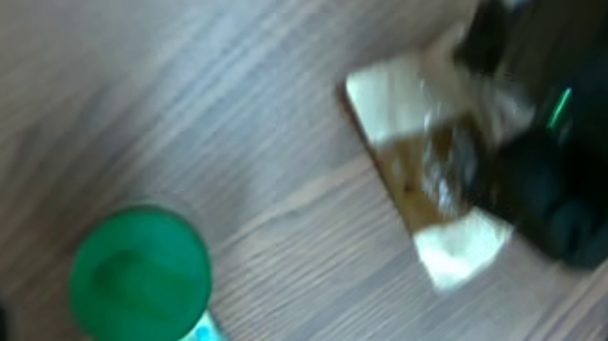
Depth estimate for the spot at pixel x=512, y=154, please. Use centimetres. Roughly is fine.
Approximately 29 cm.
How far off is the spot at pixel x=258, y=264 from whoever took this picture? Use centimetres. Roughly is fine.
38 cm from the camera.
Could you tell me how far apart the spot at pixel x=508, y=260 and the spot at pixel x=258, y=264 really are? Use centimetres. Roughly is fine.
approx 17 cm
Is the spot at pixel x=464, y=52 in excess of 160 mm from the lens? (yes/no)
yes
